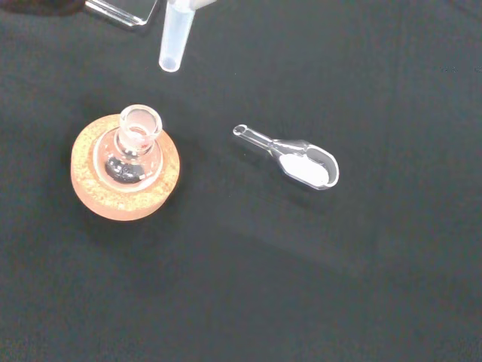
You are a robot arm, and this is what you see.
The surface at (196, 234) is 0 millimetres above the tabletop.
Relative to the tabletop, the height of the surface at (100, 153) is 35 millimetres.
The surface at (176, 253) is 0 millimetres above the tabletop.
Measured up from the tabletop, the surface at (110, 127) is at 33 millimetres.
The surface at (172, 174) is 28 millimetres above the tabletop.
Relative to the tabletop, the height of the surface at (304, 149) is 21 millimetres.
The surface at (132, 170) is 40 millimetres above the tabletop.
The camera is 356 millimetres above the tabletop.
